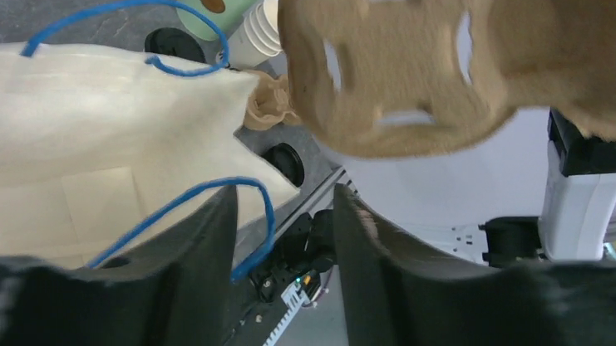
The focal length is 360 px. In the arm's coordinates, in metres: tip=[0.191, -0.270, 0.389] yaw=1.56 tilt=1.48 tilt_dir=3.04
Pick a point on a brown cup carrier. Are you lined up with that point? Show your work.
Brown cup carrier: pixel (533, 3)
Where the gripper would land if lowered vertically: (41, 302)
Gap right in the image: about 0.030 m
Gap up in the image: about 0.051 m
Image right, in the arm's axes = (cos(yaw), sin(yaw)) = (cos(1.56), sin(1.56)) = (0.011, 1.000)
Image up, in the arm's axes = (-sin(yaw), cos(yaw)) = (-1.000, 0.011)
Move = gap right * image right + gap up * image up = 0.030 * (0.011, 1.000) + 0.051 * (-1.000, 0.011) = (-0.051, 0.031) m
Target = tip + move = (0.191, -0.270) + (-0.051, 0.031) = (0.140, -0.239) m
Length of the move = sqrt((-0.051)^2 + 0.031^2) = 0.060 m
Lined up (within 0.02 m)? 0.060 >= 0.02, so no
